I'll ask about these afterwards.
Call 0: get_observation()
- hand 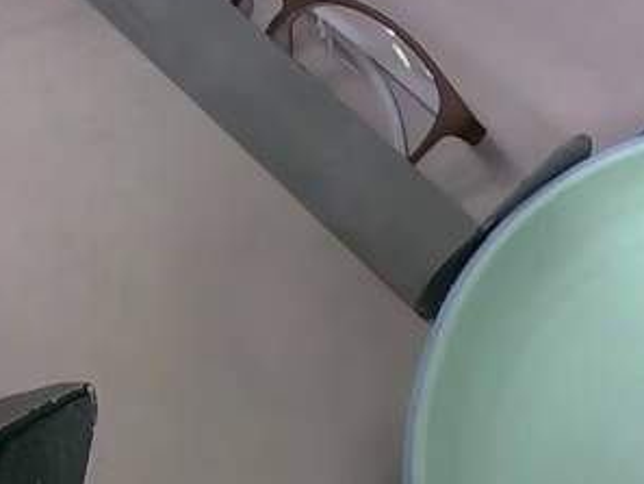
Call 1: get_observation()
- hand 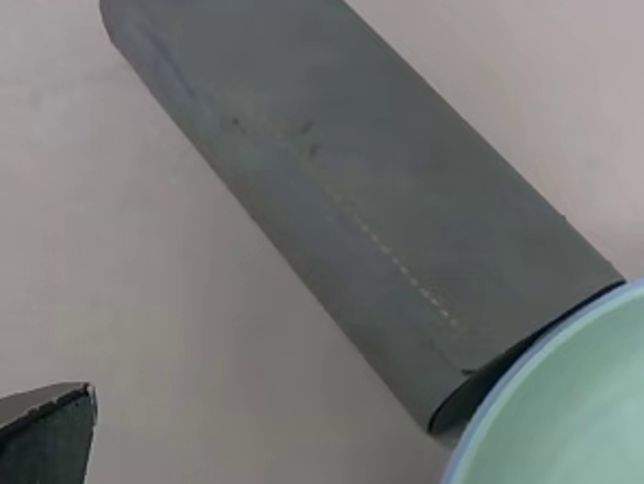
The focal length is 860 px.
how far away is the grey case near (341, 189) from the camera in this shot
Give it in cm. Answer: approx. 18.0 centimetres
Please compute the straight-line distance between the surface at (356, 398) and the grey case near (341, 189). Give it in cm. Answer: approx. 4.4 centimetres
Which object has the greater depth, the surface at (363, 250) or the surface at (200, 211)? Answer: the surface at (200, 211)
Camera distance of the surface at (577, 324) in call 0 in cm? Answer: approx. 17.5 centimetres
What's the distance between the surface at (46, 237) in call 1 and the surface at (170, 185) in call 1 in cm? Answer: approx. 3.2 centimetres
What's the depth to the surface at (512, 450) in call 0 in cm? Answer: approx. 15.9 centimetres
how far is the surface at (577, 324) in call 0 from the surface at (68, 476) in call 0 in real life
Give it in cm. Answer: approx. 11.8 centimetres
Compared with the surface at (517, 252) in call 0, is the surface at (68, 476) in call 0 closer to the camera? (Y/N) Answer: Y
